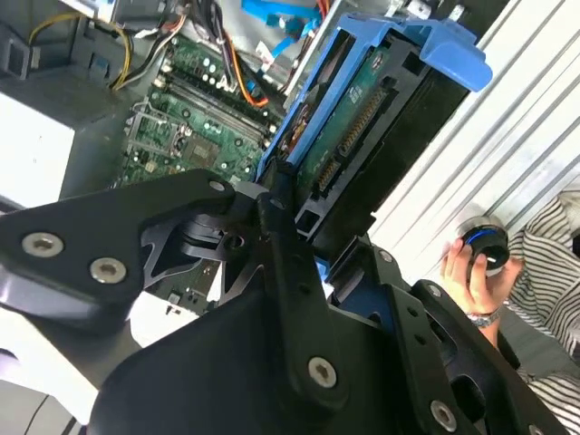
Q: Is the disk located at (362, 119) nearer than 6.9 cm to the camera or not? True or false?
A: false
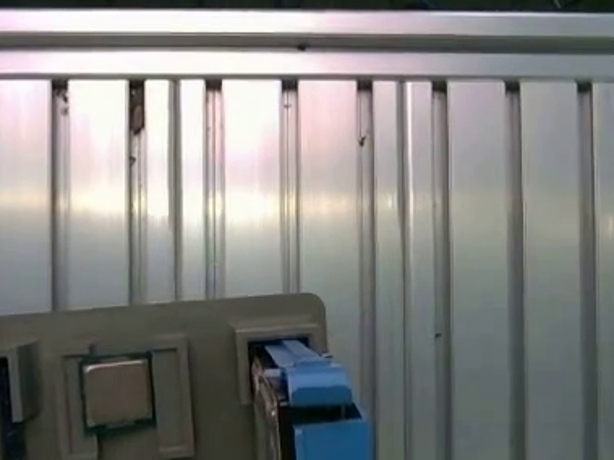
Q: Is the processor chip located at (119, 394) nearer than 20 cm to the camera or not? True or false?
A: false
